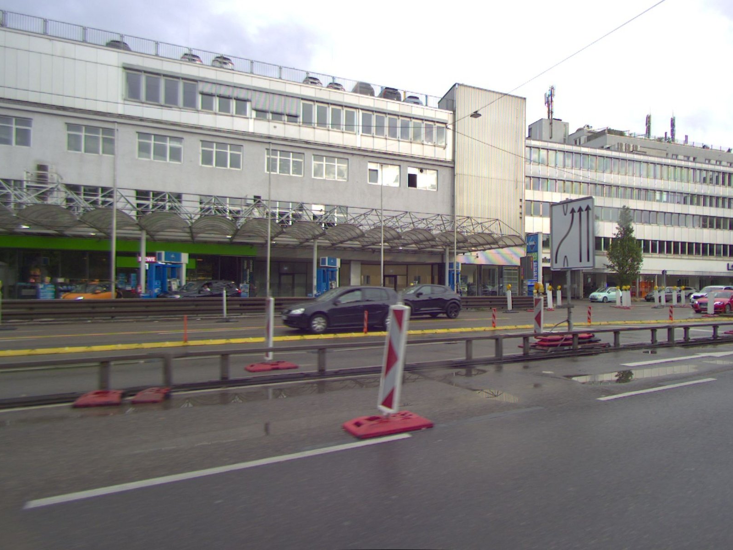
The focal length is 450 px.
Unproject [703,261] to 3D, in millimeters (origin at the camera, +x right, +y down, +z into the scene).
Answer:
(44436, -1640, 56678)

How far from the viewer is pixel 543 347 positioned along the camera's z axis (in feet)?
33.7

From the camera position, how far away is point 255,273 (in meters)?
40.6

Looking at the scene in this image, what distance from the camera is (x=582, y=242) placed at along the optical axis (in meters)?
10.2

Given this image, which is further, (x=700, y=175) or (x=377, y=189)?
(x=700, y=175)

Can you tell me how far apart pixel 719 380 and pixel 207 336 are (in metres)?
11.0

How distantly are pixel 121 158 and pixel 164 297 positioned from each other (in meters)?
16.1

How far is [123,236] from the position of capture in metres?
31.8

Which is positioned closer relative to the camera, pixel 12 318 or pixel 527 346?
pixel 527 346

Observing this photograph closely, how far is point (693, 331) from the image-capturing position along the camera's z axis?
1433cm

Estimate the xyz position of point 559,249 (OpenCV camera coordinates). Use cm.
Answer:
(472, -61, 1075)

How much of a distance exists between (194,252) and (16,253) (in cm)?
1032

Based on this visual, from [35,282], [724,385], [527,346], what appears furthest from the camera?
[35,282]

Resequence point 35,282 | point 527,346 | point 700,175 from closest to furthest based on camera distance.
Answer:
point 527,346 < point 35,282 < point 700,175

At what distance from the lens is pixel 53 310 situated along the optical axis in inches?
750

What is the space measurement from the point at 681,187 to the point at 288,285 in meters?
56.5

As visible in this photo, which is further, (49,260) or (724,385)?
(49,260)

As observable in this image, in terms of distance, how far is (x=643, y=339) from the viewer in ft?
37.1

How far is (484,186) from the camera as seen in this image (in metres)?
41.5

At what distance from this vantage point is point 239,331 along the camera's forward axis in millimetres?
14235

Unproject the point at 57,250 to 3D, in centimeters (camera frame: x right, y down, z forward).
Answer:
(-2000, -155, 3078)

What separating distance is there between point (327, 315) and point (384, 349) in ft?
31.2

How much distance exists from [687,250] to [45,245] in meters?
73.5
